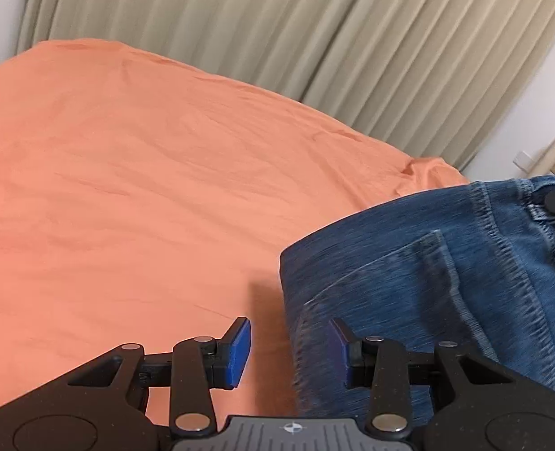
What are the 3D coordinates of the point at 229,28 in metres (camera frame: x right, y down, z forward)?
(-0.200, -0.799, 1.179)

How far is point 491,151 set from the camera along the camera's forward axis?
172.4cm

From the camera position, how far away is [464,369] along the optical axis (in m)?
0.080

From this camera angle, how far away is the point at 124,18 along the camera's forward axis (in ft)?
3.395

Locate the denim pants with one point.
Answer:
(447, 286)

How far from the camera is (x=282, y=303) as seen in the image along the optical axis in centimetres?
34.6

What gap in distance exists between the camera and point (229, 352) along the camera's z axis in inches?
3.94

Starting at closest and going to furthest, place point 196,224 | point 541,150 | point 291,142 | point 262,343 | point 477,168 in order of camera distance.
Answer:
point 262,343 → point 196,224 → point 291,142 → point 541,150 → point 477,168

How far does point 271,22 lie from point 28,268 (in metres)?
1.314

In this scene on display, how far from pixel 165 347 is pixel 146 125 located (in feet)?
1.173

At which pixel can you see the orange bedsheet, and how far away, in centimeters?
(111,196), 33.9 centimeters

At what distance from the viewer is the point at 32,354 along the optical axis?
18.2 cm

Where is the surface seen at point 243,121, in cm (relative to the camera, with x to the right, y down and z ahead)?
(-6.7, -20.5, 63.6)

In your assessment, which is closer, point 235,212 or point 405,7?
point 235,212

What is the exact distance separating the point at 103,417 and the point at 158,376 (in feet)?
0.109

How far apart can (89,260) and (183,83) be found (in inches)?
20.12

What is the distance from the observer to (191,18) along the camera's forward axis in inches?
43.84

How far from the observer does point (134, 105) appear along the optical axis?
1.648 feet

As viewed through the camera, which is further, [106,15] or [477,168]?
[477,168]
